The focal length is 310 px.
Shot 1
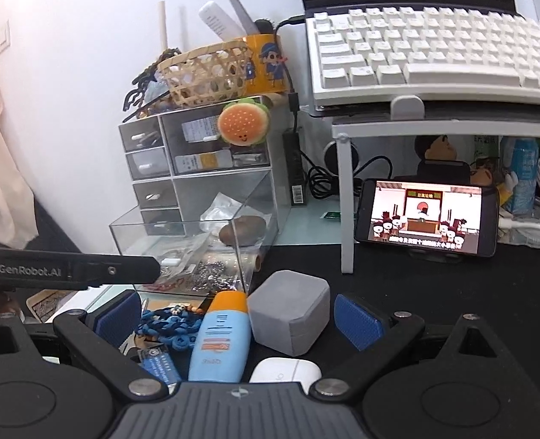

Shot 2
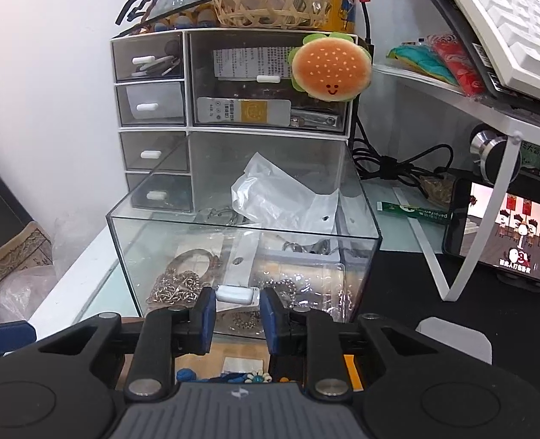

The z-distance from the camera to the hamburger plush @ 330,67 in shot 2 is 22 cm.
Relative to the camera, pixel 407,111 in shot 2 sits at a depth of 40 cm.
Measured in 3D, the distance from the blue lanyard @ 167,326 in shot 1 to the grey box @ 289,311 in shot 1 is 11 cm.
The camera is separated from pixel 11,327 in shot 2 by 14 cm.
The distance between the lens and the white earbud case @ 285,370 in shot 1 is 19 cm.
